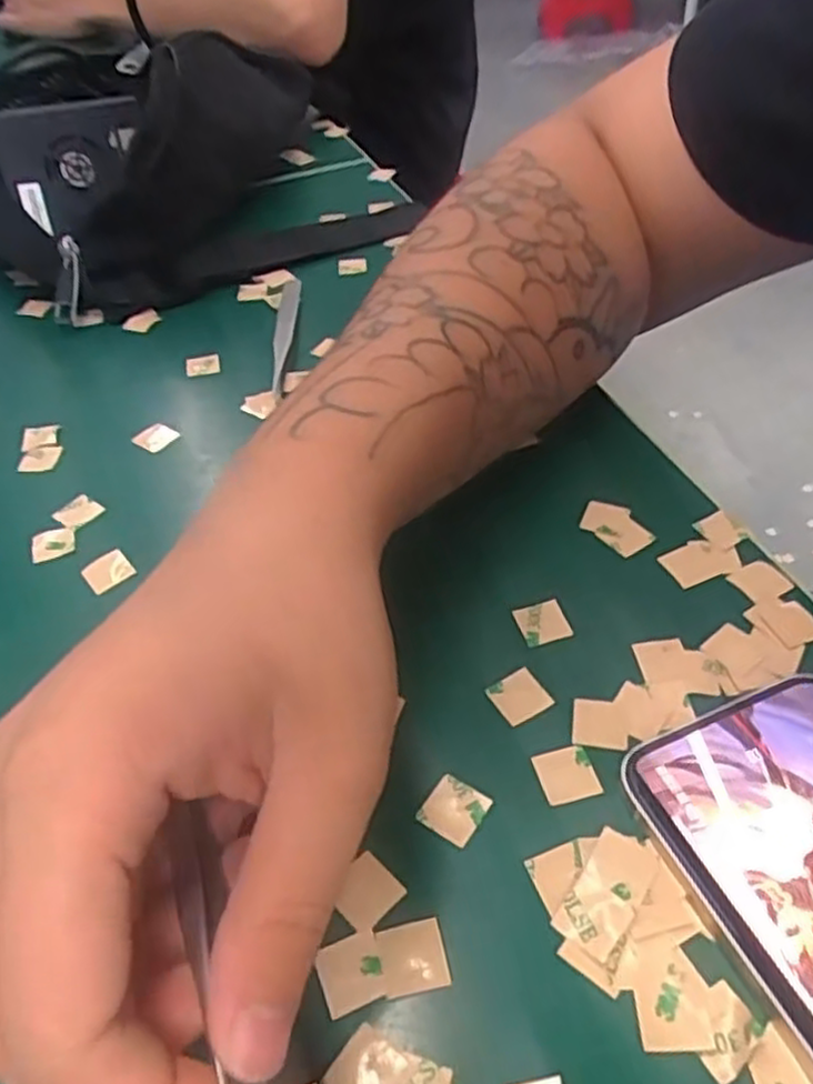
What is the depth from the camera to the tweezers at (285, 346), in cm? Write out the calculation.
Edges: (293, 277), (274, 400)
True span parallel to the image plane ≈ 6.1 cm
Span in pixels = √((293 - 274)² + (400 - 277)²) = 124 px
Focal length ≈ 780 px
Distance = focal length · true span / span in pixels = 780 · 6.1 / 124 = 38.4 cm
